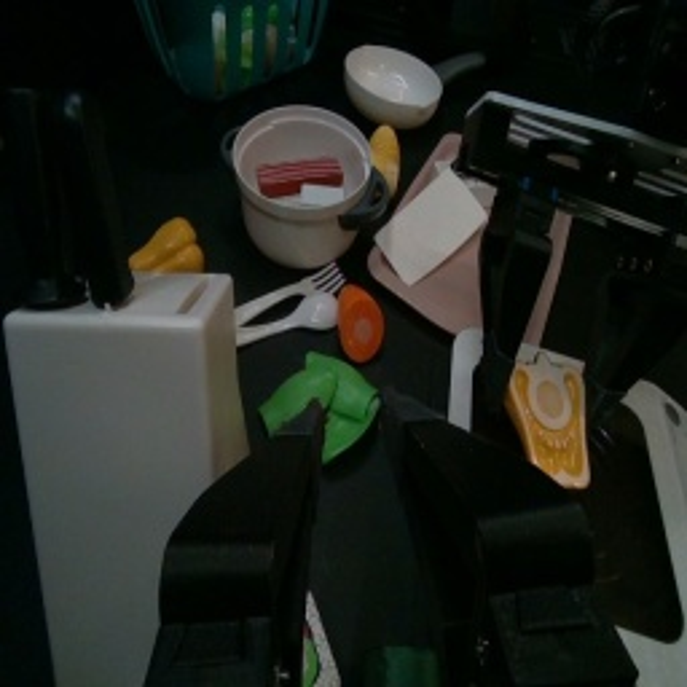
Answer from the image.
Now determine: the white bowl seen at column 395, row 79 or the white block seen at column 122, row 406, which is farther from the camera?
The white bowl.
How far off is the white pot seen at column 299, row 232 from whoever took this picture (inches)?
11.7in.
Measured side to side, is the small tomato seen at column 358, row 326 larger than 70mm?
No.
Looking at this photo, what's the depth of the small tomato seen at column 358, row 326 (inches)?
11.2in.
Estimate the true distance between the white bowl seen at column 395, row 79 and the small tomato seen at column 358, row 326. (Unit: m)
0.269m.
